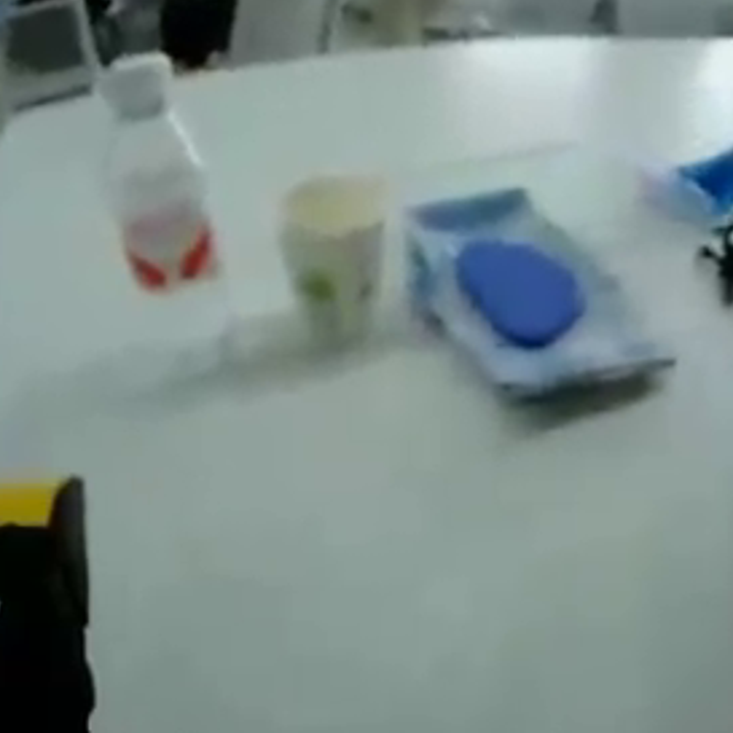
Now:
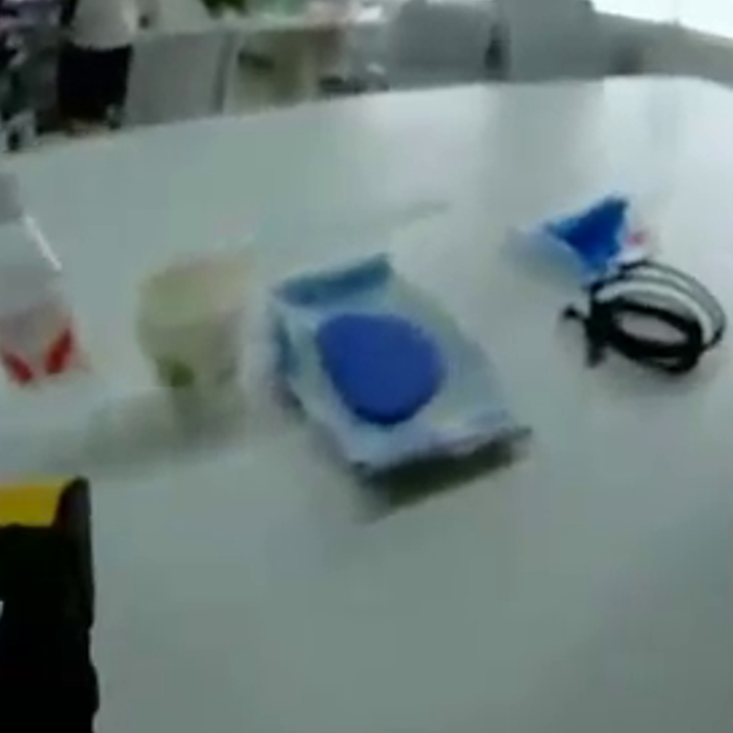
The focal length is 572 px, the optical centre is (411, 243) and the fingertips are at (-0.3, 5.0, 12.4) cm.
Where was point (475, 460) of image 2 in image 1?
[621, 388]
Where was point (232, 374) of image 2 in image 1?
[371, 293]
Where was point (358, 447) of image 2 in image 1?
[503, 368]
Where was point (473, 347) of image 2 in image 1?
[612, 280]
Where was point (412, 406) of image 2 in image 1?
[556, 331]
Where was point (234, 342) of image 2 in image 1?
[374, 261]
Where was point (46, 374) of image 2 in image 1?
[181, 279]
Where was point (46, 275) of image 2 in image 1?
[188, 174]
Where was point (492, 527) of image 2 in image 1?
[638, 454]
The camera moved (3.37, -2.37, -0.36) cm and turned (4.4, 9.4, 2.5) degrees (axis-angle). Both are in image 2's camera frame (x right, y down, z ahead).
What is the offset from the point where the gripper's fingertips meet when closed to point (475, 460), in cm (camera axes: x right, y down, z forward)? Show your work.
Same point in image 1: (621, 388)
Lens distortion: too large to triangulate
Depth ~ 30.4 cm
Right of the camera ~ 3.6 cm
Down from the camera ~ 12.2 cm
Offset = (right, down, depth) - fingertips = (3.6, 12.2, 30.4) - (-0.3, 5.0, 12.4) = (3.9, 7.2, 18.0) cm
Is that point where the fingertips would close? no
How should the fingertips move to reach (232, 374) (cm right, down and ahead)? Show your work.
Same point in image 1: (371, 293)
Lens distortion: too large to triangulate
Depth ~ 31.7 cm
Right of the camera ~ -10.5 cm
Down from the camera ~ 7.7 cm
Offset = (right, down, depth) - fingertips = (-10.5, 7.7, 31.7) - (-0.3, 5.0, 12.4) = (-10.2, 2.7, 19.3) cm
Is that point where the fingertips would close? no
